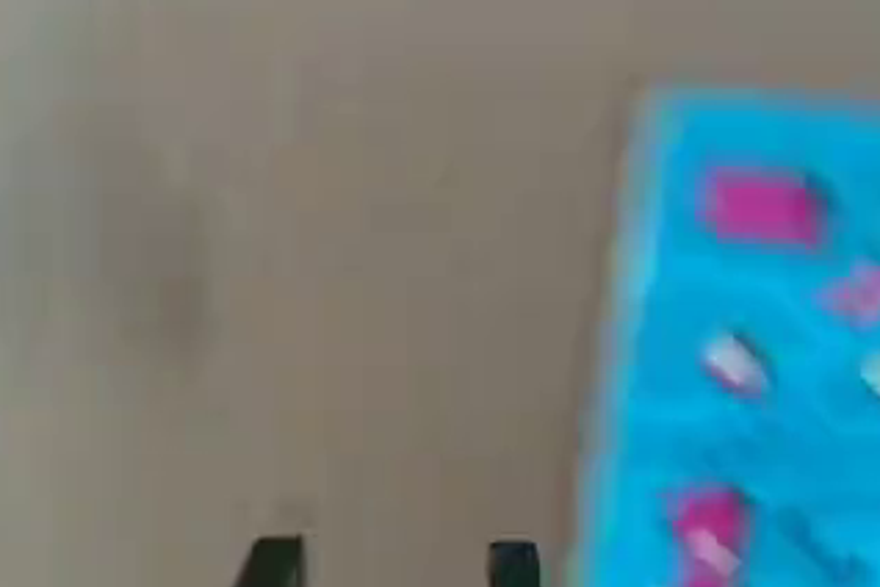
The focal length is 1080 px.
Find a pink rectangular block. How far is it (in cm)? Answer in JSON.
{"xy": [773, 206], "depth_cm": 22.1}
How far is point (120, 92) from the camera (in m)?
0.219
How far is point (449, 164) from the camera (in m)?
0.222
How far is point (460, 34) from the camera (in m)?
0.216
